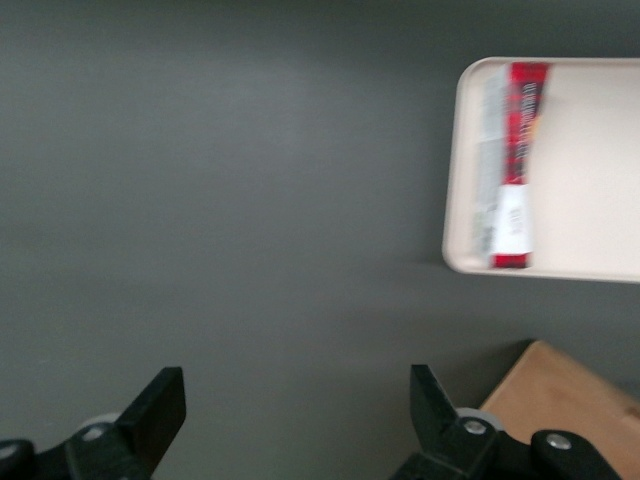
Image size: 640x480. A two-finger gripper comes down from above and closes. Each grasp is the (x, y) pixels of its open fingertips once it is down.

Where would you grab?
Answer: [[471, 161], [539, 180]]

